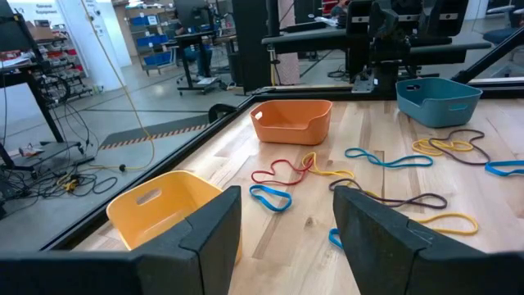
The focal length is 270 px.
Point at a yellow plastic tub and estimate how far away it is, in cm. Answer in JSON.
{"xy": [151, 207], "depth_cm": 34.3}
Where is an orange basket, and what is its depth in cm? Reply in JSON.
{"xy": [290, 121], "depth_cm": 59.2}
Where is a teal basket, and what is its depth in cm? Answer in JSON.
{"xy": [437, 101], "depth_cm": 46.5}
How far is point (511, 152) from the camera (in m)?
0.393
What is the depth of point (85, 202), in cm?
204.8
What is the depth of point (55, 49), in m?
4.569
